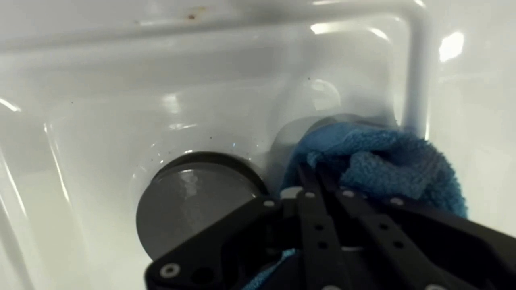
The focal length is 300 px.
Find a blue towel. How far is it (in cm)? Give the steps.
Pixel: (388, 163)
Edges: (374, 197), (385, 129)
Size in the image = √((385 − 374)² + (197 − 129)²) = 69 px
Real size ≈ 3.5 cm
Distance from the camera = focal length × real size / size in the image = 300 × 3.5 / 69 = 15.2 cm
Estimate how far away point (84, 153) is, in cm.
18.1
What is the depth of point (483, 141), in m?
0.166
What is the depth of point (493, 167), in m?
0.170
